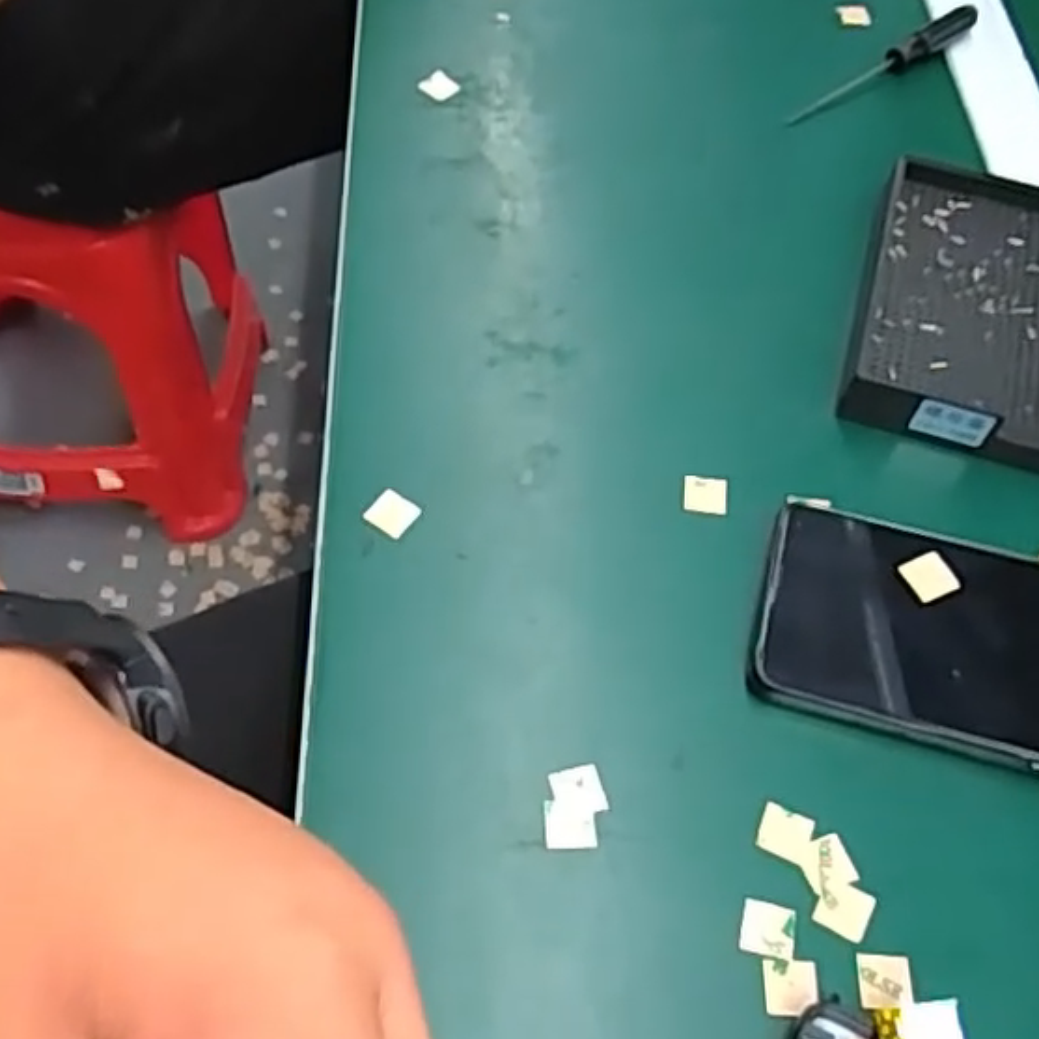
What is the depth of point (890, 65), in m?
0.53
